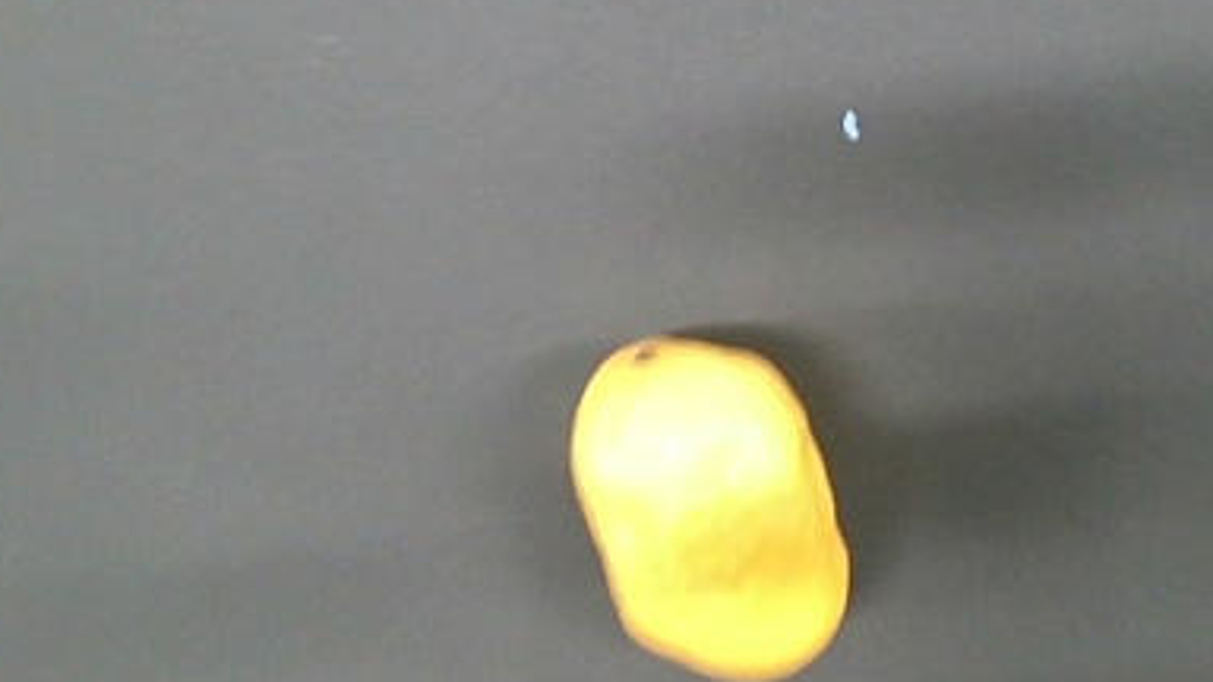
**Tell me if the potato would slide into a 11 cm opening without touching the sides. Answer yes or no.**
Yes.

